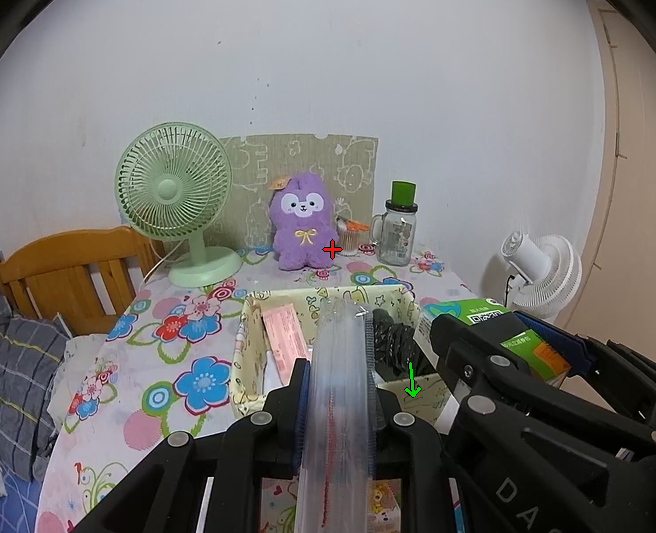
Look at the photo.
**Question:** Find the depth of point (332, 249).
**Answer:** Somewhere near 23.3 in.

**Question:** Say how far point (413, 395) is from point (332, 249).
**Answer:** It's about 16.5 in.

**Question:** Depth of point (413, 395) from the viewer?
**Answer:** The camera is 8.0 in from point (413, 395).

